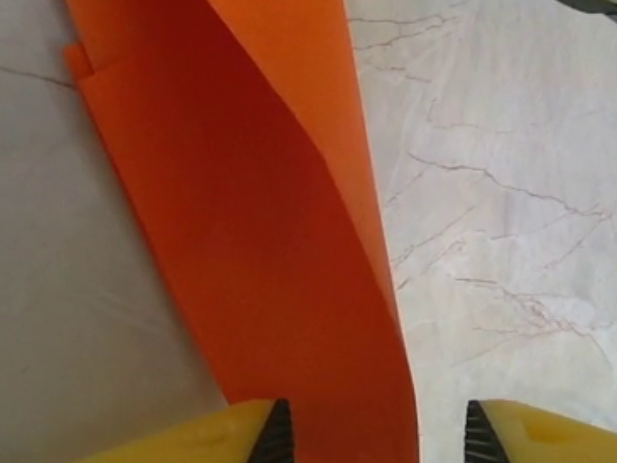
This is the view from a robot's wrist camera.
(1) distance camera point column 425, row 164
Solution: 12.7 centimetres.
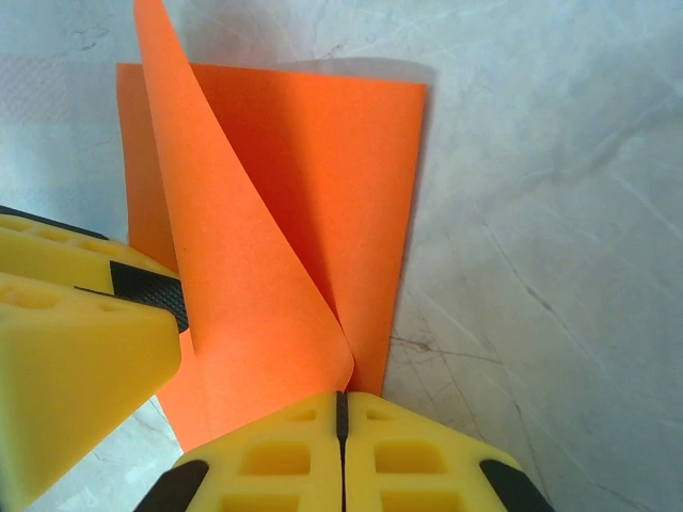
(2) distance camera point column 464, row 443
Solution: 6.7 centimetres.
